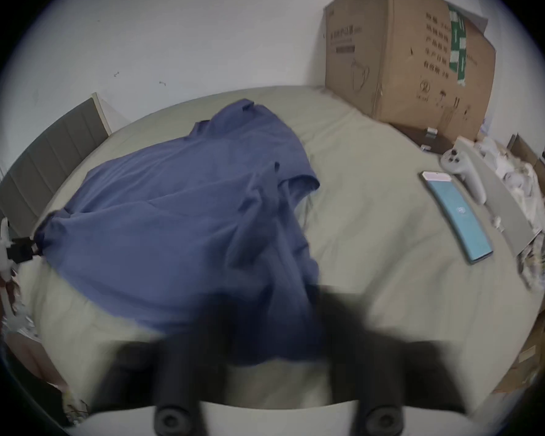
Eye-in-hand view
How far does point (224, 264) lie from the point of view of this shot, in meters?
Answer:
0.182 meters
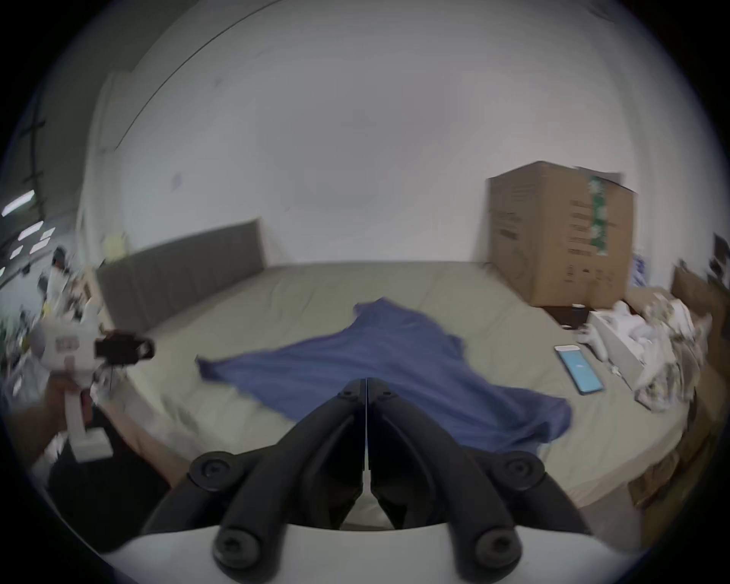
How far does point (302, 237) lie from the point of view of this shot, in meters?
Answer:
1.404 meters
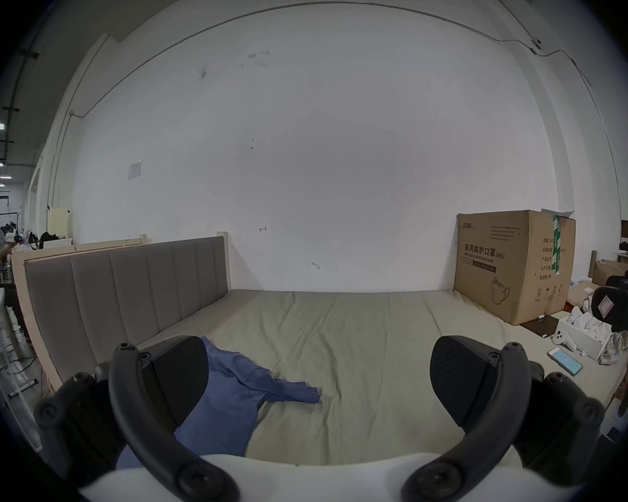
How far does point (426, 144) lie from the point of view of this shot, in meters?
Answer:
1.057 meters
